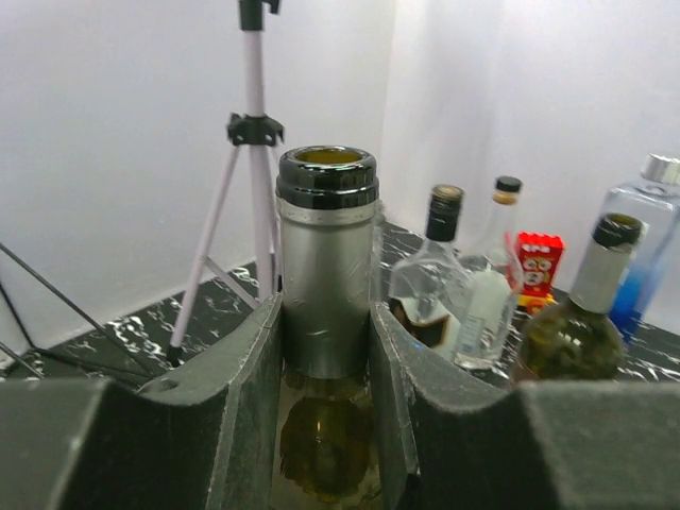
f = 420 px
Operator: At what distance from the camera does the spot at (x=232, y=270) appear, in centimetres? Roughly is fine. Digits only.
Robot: 77
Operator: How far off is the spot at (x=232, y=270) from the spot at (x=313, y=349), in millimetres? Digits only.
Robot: 666
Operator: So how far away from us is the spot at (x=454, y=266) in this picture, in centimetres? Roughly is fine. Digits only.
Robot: 39
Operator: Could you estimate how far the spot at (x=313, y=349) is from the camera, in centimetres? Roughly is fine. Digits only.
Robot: 12
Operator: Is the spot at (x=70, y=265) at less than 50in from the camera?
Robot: Yes.
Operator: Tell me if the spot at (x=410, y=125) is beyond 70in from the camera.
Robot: No.
